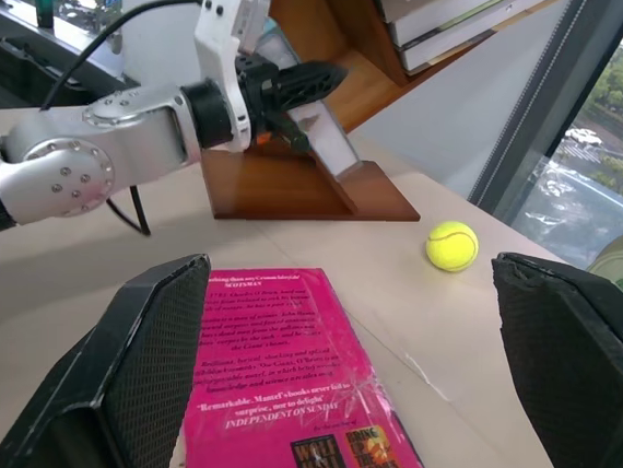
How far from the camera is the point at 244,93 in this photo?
31.0 centimetres

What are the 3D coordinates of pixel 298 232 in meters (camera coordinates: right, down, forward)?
(-0.014, -0.002, 0.509)

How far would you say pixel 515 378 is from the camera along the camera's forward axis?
0.092 metres

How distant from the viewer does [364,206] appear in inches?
22.74

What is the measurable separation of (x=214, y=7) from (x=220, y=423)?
275 millimetres

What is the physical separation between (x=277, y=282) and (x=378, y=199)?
261mm

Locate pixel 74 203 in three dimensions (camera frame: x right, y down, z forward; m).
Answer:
(-0.150, -0.019, 0.271)

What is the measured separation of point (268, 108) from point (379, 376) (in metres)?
0.239

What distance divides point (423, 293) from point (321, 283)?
0.432 ft

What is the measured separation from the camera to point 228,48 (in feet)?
0.935

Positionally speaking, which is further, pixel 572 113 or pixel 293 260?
pixel 572 113

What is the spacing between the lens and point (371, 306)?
1.440ft

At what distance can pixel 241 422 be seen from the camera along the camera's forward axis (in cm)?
27.9

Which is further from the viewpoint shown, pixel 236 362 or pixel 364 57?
pixel 364 57

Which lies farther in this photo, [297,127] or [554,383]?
[297,127]

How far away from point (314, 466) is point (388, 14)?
1.314ft

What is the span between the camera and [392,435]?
0.977 ft

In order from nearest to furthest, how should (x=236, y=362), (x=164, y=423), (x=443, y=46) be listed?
(x=164, y=423) < (x=236, y=362) < (x=443, y=46)

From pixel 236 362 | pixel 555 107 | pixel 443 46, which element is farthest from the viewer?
pixel 555 107

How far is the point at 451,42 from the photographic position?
1.504ft

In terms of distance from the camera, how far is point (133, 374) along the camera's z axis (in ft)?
0.211

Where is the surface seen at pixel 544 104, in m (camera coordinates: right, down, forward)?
(0.424, -0.235, 0.775)

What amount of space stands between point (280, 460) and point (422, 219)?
423mm
